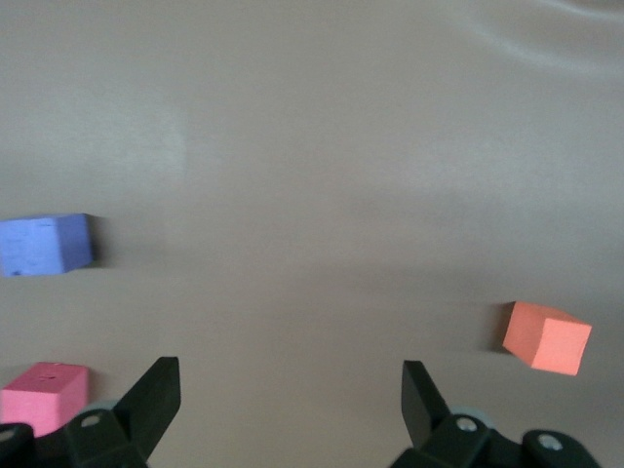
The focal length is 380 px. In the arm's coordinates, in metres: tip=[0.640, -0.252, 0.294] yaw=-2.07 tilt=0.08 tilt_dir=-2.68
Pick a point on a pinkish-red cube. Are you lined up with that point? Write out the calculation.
Pinkish-red cube: at (49, 394)
Going straight down, the gripper lands at: (291, 257)
Error right in the image ≈ -0.270 m
Error up in the image ≈ -0.135 m
Image right, in the arm's axes = (cos(yaw), sin(yaw)) = (cos(-2.07), sin(-2.07)) = (-0.479, -0.878)
Image up, in the arm's axes = (-sin(yaw), cos(yaw)) = (0.878, -0.479)
Move = error right × image right + error up × image up = -0.270 × (-0.479, -0.878) + (-0.135) × (0.878, -0.479) = (0.011, 0.302) m
Goal = tip + move = (0.640, -0.252) + (0.011, 0.302) = (0.651, 0.050) m
Distance to move = √(0.011² + 0.302²) = 0.302 m
Lined up (within 0.02 m)? 0.302 ≥ 0.02, so no
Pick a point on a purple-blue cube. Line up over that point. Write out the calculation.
Purple-blue cube: at (46, 244)
Going straight down, the gripper lands at: (291, 257)
Error right in the image ≈ -0.250 m
Error up in the image ≈ 0.033 m
Image right, in the arm's axes = (cos(yaw), sin(yaw)) = (cos(-2.07), sin(-2.07)) = (-0.479, -0.878)
Image up, in the arm's axes = (-sin(yaw), cos(yaw)) = (0.878, -0.479)
Move = error right × image right + error up × image up = -0.250 × (-0.479, -0.878) + 0.033 × (0.878, -0.479) = (0.149, 0.204) m
Goal = tip + move = (0.640, -0.252) + (0.149, 0.204) = (0.789, -0.048) m
Distance to move = √(0.149² + 0.204²) = 0.253 m
Lined up to begin with (within 0.02 m)? 0.253 ≥ 0.02, so no
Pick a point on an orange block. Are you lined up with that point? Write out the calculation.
Orange block: at (544, 335)
Going straight down, the gripper lands at: (291, 257)
Error right in the image ≈ 0.288 m
Error up in the image ≈ -0.091 m
Image right, in the arm's axes = (cos(yaw), sin(yaw)) = (cos(-2.07), sin(-2.07)) = (-0.479, -0.878)
Image up, in the arm's axes = (-sin(yaw), cos(yaw)) = (0.878, -0.479)
Move = error right × image right + error up × image up = 0.288 × (-0.479, -0.878) + (-0.091) × (0.878, -0.479) = (-0.218, -0.209) m
Goal = tip + move = (0.640, -0.252) + (-0.218, -0.209) = (0.422, -0.461) m
Distance to move = √((-0.218)² + (-0.209)²) = 0.302 m
Lined up (within 0.02 m)? 0.302 ≥ 0.02, so no
